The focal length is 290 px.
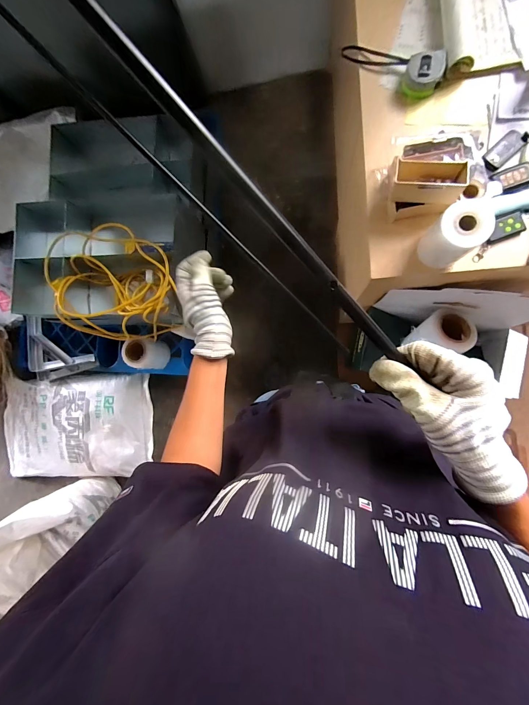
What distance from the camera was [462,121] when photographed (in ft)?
1.707

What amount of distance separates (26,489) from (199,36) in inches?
82.65

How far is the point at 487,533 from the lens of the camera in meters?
0.180

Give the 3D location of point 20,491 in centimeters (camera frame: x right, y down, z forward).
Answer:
(-114.9, 65.5, 135.2)

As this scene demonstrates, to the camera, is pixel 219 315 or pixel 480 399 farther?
pixel 219 315

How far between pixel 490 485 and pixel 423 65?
685mm

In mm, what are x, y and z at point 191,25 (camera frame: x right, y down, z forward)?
(-280, -1261, 1104)

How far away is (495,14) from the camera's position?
0.514 meters

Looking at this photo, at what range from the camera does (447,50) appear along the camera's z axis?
0.505m

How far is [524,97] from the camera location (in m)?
0.508

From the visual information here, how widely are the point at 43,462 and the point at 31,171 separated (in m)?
1.237

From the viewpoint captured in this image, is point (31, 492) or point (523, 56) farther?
point (31, 492)

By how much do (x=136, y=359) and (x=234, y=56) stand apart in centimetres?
132.3

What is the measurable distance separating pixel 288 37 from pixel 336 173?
57.5 cm

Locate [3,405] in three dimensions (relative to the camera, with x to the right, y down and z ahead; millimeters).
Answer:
(-1165, 236, 1279)

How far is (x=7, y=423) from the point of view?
1.351 m

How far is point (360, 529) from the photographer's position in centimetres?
18.3

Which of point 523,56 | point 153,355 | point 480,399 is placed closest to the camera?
point 480,399

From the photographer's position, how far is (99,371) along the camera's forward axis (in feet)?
4.147

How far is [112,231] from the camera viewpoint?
101.3 centimetres

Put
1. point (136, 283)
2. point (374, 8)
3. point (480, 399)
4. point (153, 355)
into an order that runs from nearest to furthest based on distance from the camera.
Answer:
point (480, 399), point (374, 8), point (136, 283), point (153, 355)

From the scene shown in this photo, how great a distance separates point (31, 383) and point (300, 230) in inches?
54.85

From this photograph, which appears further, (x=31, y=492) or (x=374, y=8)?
(x=31, y=492)
